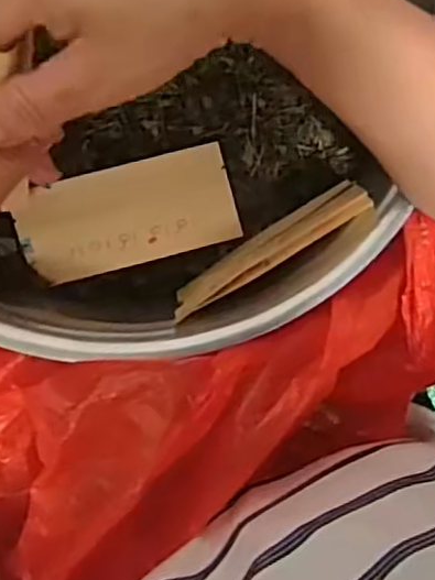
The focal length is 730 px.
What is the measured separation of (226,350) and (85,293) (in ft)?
0.298

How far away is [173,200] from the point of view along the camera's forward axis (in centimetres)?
38.1

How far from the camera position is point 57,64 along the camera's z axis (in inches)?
10.46

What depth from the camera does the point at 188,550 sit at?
0.363m

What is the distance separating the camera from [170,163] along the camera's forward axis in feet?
1.246

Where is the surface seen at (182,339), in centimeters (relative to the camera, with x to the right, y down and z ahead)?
(-1.6, 2.3, 35.5)

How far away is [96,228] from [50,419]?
0.100 m

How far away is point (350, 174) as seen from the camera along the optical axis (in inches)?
15.52

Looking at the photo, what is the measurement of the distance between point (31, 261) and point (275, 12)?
0.193m

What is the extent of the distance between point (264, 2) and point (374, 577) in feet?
0.734

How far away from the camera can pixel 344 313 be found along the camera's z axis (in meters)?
0.350

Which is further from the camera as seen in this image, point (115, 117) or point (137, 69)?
point (115, 117)

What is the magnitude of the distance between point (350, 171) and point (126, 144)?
123 mm

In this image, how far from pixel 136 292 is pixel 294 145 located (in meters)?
0.116

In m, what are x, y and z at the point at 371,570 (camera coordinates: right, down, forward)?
(0.062, 0.112, 0.295)

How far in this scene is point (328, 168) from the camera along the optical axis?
1.302ft

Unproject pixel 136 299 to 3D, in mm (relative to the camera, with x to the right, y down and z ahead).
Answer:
(-43, 4, 396)

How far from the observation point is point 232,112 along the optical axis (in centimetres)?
37.6

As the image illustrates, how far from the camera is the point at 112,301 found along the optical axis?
0.395 metres
